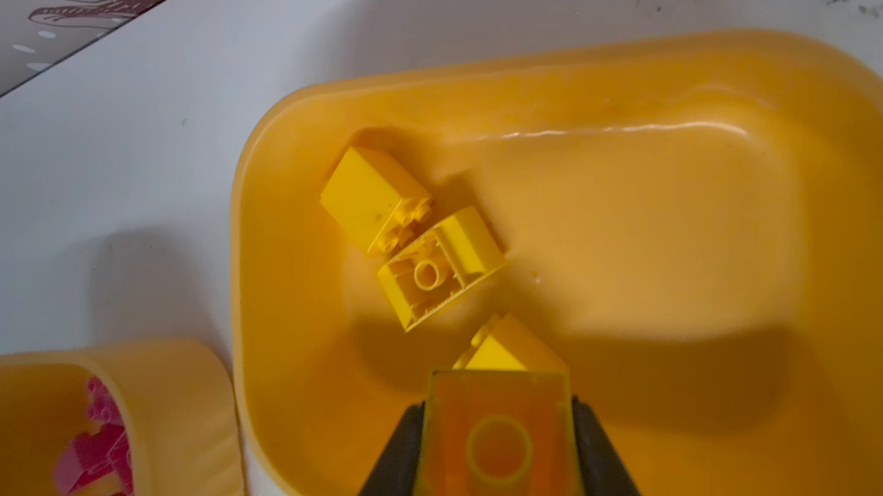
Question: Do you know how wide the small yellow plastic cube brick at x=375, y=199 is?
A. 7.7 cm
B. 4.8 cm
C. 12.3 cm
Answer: B.

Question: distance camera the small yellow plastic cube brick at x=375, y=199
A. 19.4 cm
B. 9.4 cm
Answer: A.

